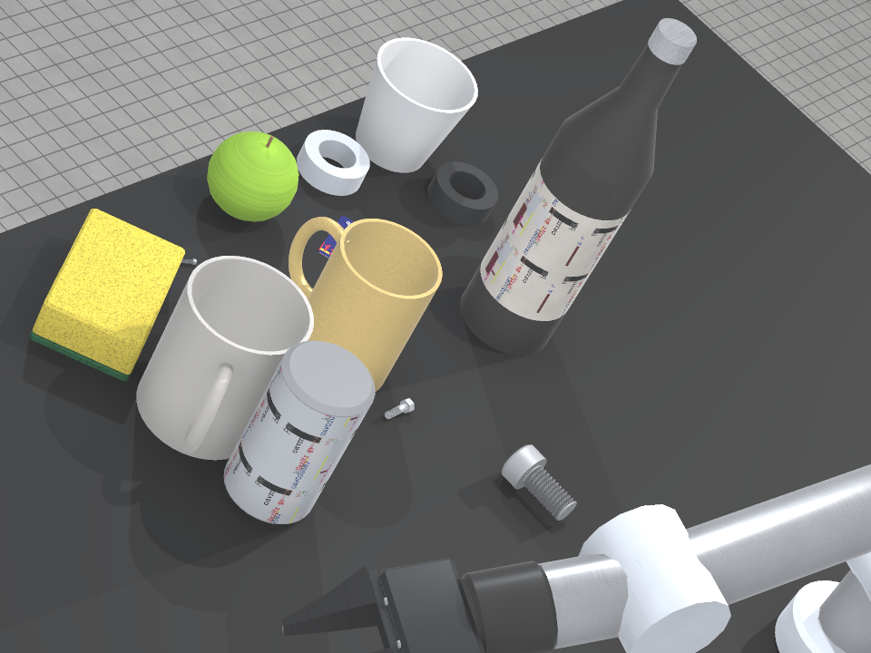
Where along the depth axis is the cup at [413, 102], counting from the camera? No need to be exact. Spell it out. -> One hundred ninety-three centimetres
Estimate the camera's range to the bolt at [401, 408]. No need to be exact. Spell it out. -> One hundred eighty centimetres
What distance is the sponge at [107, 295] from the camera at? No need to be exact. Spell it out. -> One hundred seventy-one centimetres
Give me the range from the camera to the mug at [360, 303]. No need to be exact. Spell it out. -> One hundred seventy-three centimetres
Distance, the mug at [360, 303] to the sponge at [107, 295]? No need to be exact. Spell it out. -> Eighteen centimetres
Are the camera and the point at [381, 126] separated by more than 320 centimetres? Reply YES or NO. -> NO
